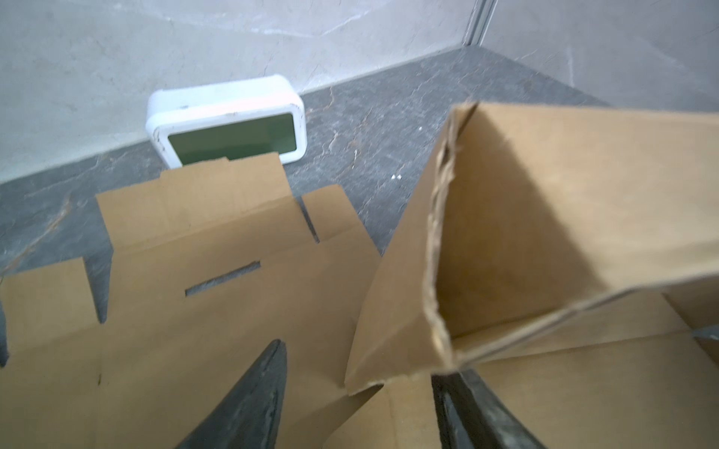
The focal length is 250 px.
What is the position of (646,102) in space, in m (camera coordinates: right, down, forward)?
(0.537, -0.190, 0.468)

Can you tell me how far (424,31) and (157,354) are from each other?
25.13 inches

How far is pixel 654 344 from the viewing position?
0.203 metres

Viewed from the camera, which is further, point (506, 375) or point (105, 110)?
point (105, 110)

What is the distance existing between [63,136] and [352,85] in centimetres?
37.0

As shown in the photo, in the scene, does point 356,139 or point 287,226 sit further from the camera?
point 356,139

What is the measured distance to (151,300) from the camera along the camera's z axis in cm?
19.3

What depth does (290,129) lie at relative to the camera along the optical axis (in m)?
0.264

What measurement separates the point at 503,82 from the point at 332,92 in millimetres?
335

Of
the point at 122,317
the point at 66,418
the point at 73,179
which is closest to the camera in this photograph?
the point at 66,418

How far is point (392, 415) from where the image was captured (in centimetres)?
16.2

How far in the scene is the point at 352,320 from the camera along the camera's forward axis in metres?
0.195

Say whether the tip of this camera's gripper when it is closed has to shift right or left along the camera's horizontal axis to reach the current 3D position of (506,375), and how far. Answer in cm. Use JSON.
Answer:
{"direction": "right", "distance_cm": 10.7}

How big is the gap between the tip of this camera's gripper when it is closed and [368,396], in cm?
9.7

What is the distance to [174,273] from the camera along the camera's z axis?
0.206 meters

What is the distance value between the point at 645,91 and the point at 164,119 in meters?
0.751

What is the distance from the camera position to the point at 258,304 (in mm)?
197

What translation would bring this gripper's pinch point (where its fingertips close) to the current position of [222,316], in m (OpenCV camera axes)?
(-0.102, 0.023, 0.095)

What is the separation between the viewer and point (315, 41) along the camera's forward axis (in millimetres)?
397

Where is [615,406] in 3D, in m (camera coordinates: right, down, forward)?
(0.178, 0.127, 0.175)

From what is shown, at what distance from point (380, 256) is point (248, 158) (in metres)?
0.160

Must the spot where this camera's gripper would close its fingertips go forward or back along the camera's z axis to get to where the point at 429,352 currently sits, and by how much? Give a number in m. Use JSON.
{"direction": "back", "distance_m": 0.046}

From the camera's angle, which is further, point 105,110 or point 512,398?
point 105,110

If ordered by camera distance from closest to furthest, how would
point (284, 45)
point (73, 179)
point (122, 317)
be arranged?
point (122, 317) < point (73, 179) < point (284, 45)

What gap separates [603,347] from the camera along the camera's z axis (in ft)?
0.650

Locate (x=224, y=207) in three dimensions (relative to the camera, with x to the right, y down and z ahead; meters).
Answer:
(-0.129, -0.005, 0.242)

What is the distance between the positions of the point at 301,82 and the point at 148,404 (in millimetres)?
414
